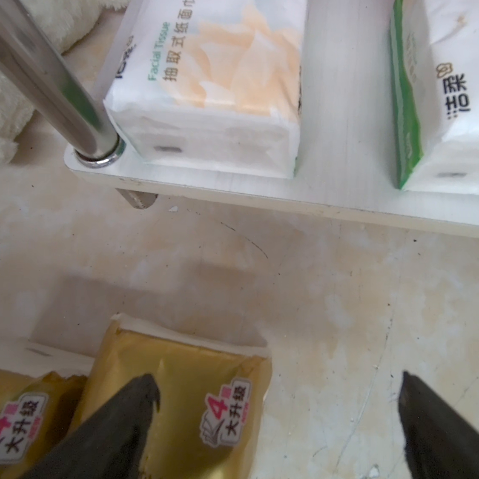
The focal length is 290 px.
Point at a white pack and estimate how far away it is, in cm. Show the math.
Pixel: (202, 101)
Edge pixels: (119, 67), (299, 77)
Apparent span = √((299 - 119)² + (77 - 67)²) = 180 px
Physical span ≈ 8.1 cm
Distance = focal length · physical span / apparent span = 290 · 8.1 / 180 = 13.1 cm
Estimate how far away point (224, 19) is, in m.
0.134
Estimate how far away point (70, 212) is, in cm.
23.5
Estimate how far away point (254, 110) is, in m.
0.125
